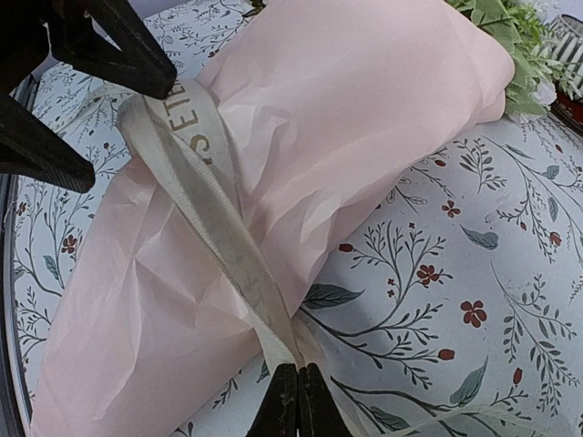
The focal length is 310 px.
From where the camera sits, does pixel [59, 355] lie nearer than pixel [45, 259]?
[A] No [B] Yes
B

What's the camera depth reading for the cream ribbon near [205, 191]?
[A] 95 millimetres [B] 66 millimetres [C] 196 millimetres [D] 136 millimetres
A

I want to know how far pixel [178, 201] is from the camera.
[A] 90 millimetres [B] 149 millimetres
A

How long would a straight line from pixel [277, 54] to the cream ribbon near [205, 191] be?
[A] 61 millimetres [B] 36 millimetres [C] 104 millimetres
A

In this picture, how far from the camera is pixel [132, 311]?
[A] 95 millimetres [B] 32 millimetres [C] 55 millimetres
A

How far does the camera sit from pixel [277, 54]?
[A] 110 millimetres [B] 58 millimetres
A

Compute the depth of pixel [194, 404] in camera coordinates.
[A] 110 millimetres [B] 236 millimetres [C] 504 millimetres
A

